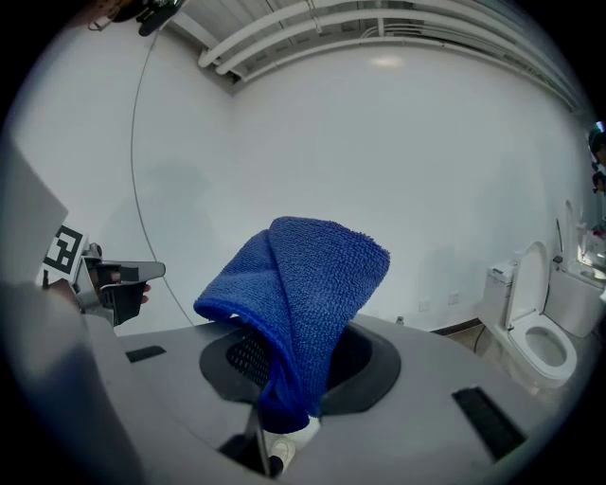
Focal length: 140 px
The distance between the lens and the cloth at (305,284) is 79 mm.
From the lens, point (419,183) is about 709 mm away.
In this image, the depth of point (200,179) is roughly 753 mm.
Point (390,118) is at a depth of 683 mm.
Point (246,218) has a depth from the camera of 1122 mm.
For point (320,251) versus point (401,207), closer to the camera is point (320,251).
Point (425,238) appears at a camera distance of 749 mm.
